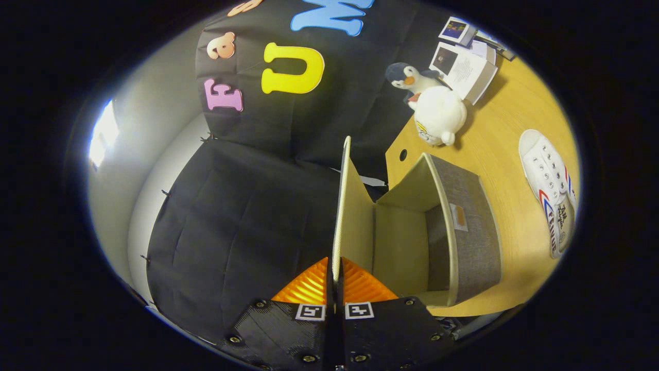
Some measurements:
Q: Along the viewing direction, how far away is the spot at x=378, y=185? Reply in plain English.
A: Somewhere near 1145 millimeters.
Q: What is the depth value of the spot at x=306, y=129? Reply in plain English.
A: 888 millimeters from the camera.
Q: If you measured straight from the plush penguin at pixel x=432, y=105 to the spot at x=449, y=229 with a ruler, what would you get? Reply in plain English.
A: 357 millimeters or so.
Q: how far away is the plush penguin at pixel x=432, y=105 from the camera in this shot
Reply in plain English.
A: 313 millimeters, roughly.
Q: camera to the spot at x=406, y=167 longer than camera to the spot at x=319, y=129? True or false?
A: False.
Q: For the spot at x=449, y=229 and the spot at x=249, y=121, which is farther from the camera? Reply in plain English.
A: The spot at x=249, y=121, I'd say.
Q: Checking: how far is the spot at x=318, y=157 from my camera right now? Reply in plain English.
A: It's 1077 millimeters away.
